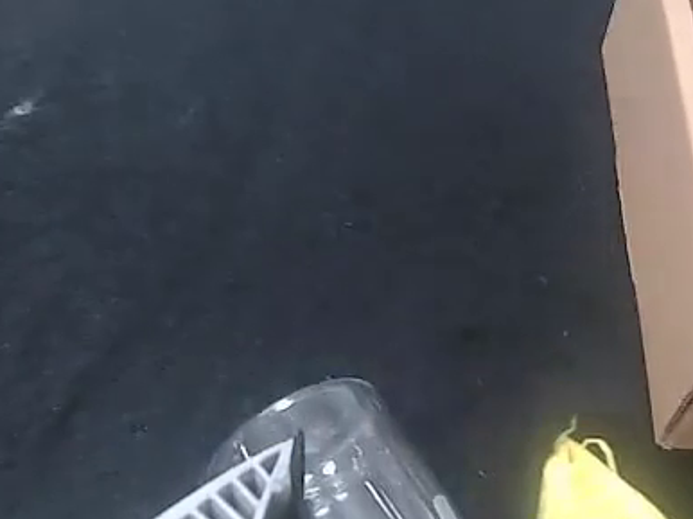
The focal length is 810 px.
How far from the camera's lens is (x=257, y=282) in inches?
9.22

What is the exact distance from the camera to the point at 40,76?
0.944 ft

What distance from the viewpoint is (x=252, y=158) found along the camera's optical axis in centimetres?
26.4

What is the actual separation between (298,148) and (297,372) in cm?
8.3

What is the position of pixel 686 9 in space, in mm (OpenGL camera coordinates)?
(92, 68, -223)

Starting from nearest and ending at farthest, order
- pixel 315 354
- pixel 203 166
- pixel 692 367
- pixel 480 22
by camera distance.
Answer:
pixel 692 367 → pixel 315 354 → pixel 203 166 → pixel 480 22

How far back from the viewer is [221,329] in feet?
0.74

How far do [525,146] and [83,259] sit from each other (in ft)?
0.47

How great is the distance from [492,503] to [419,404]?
0.03 m

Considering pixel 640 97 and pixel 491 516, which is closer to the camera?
pixel 491 516

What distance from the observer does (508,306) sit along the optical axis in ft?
0.75

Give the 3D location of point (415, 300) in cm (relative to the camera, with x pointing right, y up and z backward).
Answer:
(2.0, -1.2, -23.1)

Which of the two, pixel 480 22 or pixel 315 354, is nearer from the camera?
pixel 315 354

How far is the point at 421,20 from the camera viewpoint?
306 mm

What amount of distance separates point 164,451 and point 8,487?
0.122ft

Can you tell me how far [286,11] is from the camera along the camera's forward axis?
30.9cm

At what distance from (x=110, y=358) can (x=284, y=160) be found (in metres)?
0.09

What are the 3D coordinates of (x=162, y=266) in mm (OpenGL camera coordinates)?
(-53, -2, -237)

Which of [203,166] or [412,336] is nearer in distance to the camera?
[412,336]

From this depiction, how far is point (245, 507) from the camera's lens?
11.1 centimetres

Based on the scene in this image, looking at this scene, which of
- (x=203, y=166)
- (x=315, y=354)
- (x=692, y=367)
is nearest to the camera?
(x=692, y=367)

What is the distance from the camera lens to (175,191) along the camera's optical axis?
0.836 feet

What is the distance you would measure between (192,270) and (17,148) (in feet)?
0.25
